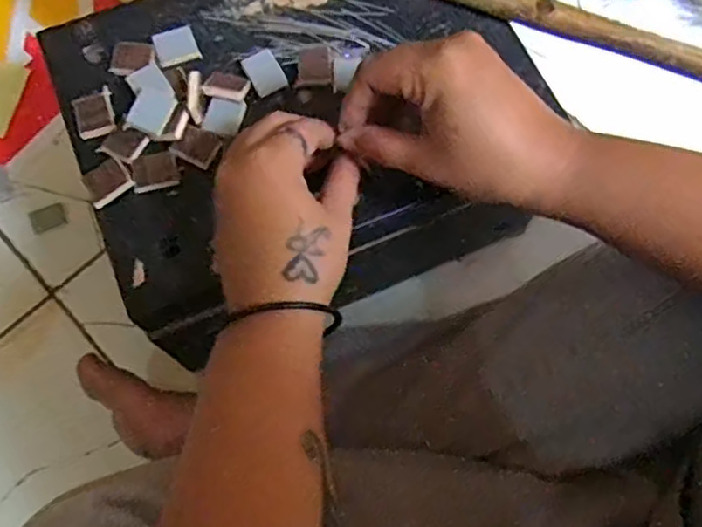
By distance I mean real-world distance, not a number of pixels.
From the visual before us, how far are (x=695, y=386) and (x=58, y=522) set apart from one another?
1.062 ft

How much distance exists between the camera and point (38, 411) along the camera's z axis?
463mm

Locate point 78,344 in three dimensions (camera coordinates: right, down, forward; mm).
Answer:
(-201, 60, 480)

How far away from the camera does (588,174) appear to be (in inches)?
11.29

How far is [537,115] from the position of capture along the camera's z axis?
29.5 cm

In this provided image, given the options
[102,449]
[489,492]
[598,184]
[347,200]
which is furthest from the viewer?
[102,449]

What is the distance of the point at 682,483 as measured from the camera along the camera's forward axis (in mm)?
358

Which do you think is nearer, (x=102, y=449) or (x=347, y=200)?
(x=347, y=200)

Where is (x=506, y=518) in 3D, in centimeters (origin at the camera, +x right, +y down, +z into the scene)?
(8.8, 14.4, 36.8)

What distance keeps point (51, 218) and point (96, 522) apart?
30.9 cm

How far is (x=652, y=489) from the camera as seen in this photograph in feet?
1.187

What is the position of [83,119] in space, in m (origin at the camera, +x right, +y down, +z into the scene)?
(-0.157, -0.084, 0.383)

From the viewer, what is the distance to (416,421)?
0.395 m

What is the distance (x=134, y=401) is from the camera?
1.301 feet

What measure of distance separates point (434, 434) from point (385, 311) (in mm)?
115

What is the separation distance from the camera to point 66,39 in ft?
1.341

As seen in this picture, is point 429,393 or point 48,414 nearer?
point 429,393

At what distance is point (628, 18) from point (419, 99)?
1.321 ft

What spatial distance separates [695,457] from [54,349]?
1.396ft

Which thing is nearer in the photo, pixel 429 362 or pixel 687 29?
pixel 429 362

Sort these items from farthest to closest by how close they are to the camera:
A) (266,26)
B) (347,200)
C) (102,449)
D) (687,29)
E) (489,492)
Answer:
1. (687,29)
2. (102,449)
3. (266,26)
4. (489,492)
5. (347,200)

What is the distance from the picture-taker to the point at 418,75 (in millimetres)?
289

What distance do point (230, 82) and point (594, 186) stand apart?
0.219 metres
